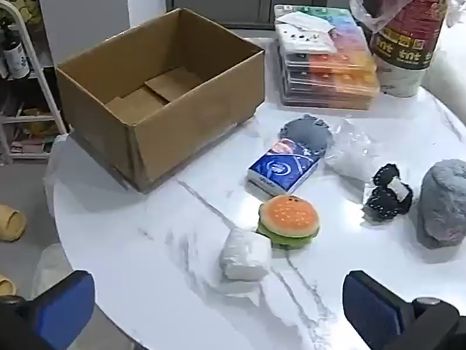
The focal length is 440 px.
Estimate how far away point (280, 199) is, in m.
0.44
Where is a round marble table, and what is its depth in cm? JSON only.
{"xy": [202, 320], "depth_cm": 38.0}
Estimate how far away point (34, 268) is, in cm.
118.4
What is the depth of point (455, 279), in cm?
40.6
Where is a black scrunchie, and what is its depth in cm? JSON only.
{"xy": [386, 193], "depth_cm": 45.8}
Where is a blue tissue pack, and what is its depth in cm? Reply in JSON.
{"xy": [284, 165], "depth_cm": 48.1}
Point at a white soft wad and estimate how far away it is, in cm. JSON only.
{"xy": [246, 258], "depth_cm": 39.0}
